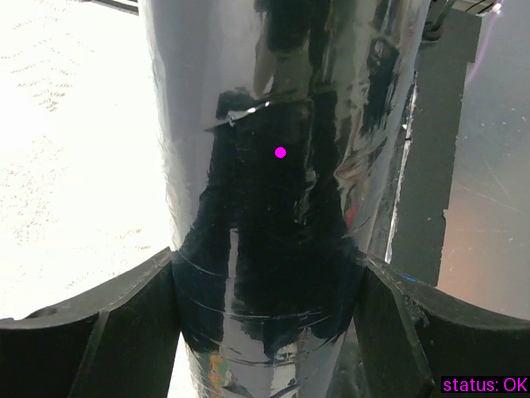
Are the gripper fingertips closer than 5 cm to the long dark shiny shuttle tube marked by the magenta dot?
No.
